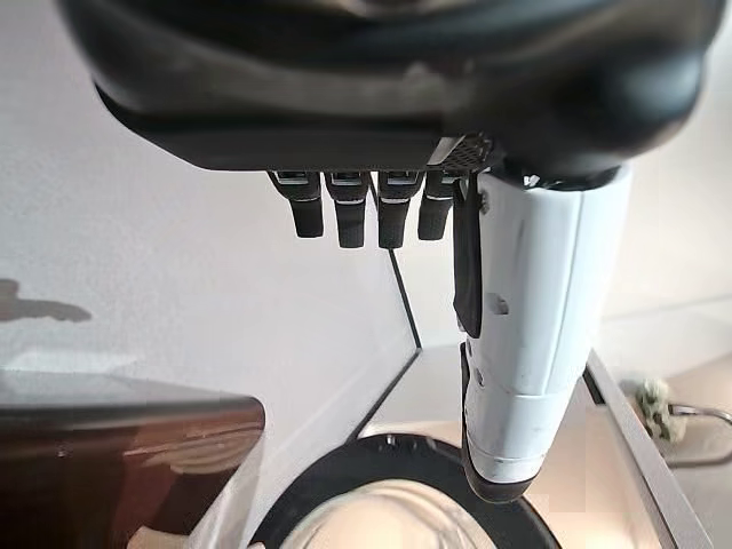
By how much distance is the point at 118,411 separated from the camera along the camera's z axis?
27.9 cm

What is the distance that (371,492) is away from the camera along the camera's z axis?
1.495 feet

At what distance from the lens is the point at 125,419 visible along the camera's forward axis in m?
0.276

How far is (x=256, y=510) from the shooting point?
79.3 centimetres

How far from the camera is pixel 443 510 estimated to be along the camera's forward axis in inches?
15.98

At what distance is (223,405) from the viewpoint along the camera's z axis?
37.8cm

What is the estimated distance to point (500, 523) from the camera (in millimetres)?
379
